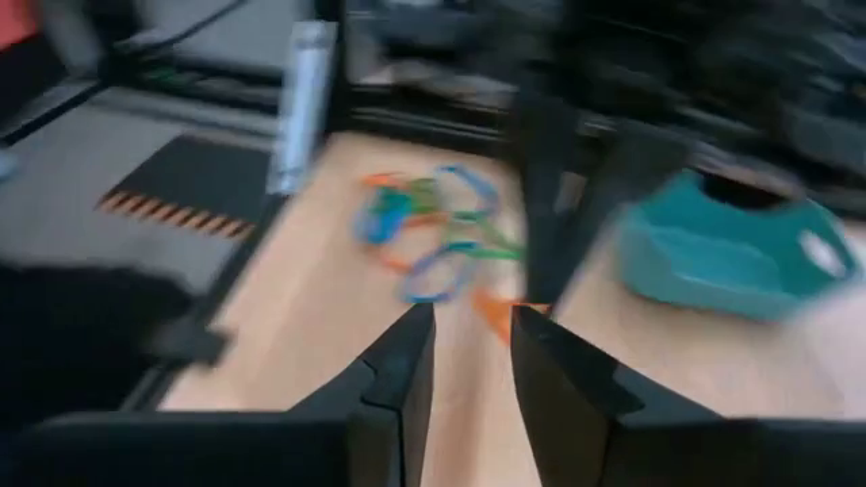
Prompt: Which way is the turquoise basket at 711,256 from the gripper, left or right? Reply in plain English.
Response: right

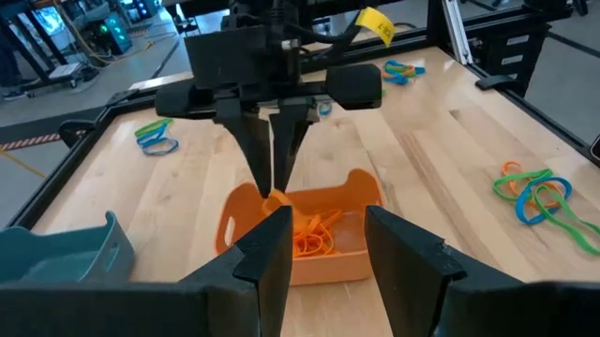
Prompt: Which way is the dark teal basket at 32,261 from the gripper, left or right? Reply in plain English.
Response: left

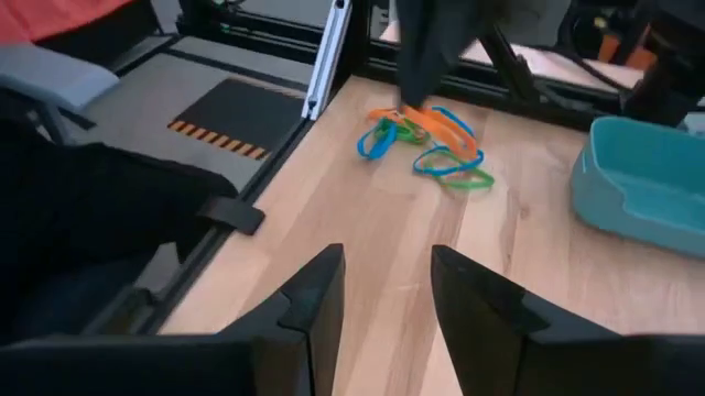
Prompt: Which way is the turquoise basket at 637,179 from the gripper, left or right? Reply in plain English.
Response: right

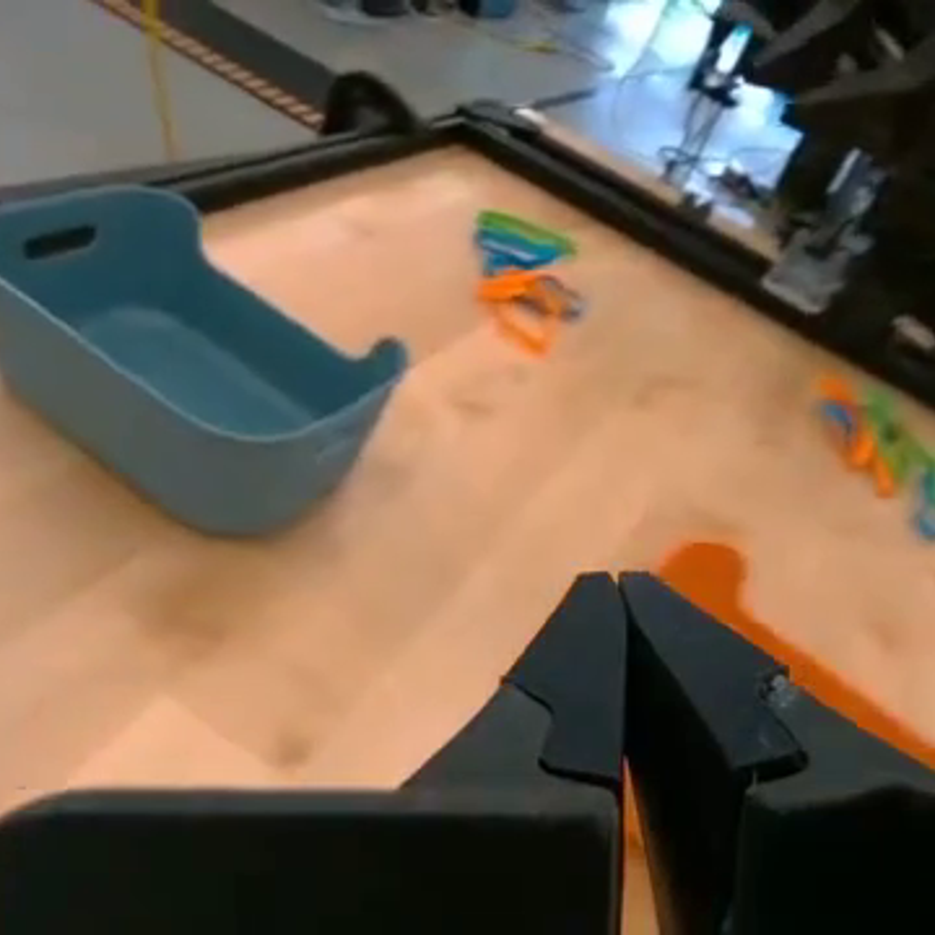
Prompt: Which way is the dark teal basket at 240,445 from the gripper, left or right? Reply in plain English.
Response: left

